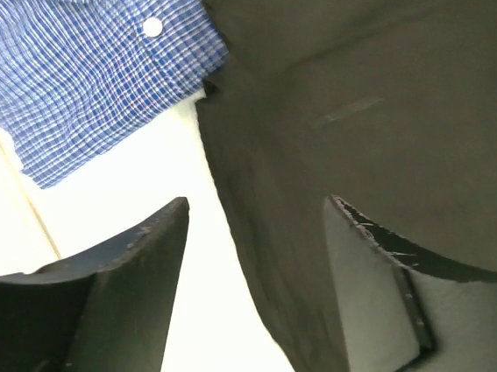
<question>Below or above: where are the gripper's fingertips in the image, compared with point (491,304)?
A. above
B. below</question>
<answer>A</answer>
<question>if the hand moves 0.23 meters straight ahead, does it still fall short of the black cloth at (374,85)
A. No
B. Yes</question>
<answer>A</answer>
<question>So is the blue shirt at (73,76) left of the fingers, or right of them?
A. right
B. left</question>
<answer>B</answer>
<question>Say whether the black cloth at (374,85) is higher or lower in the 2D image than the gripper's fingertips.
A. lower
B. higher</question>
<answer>B</answer>
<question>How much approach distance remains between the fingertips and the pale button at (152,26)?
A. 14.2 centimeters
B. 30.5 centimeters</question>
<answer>A</answer>
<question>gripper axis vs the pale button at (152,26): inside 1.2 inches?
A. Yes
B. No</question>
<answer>B</answer>
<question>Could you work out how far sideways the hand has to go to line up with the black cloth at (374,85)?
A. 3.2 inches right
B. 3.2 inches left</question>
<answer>A</answer>
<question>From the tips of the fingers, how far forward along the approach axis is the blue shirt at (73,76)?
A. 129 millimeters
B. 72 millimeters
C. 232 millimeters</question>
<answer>A</answer>
